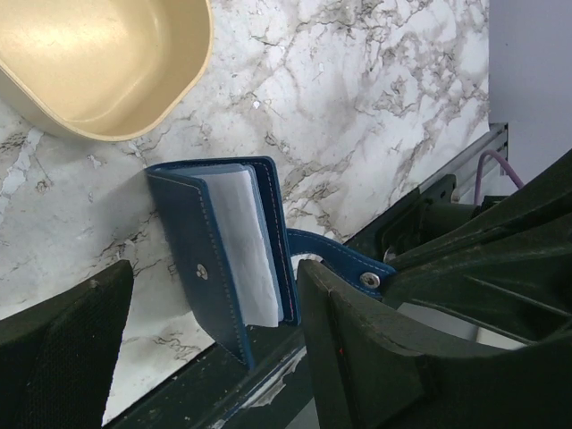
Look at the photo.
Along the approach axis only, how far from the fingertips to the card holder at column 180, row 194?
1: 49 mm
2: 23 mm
1
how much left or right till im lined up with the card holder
18 mm to the left
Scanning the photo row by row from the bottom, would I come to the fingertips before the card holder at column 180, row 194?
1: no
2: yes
2
